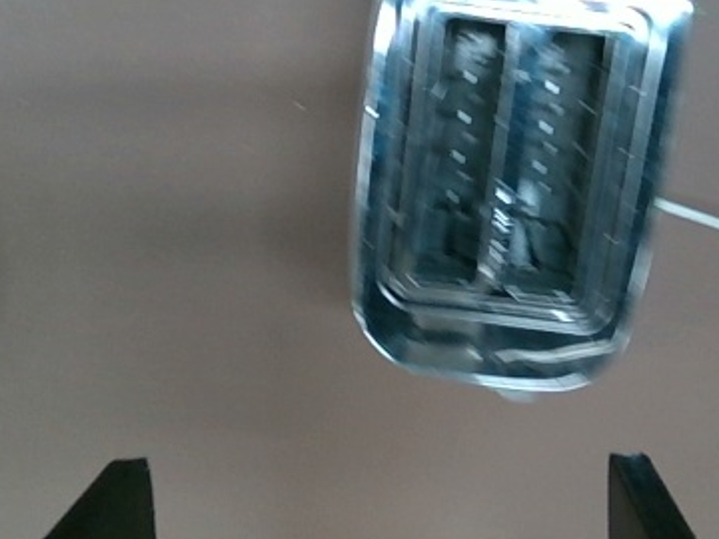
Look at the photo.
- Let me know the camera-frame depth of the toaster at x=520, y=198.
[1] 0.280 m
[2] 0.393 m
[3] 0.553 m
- [2]
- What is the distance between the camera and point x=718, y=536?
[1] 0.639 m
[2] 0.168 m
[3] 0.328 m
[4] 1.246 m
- [1]
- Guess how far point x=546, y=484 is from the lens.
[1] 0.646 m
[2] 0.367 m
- [1]
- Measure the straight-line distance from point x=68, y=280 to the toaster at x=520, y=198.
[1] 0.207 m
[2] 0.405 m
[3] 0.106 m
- [2]
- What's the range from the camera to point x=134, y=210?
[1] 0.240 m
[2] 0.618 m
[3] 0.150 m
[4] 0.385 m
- [2]
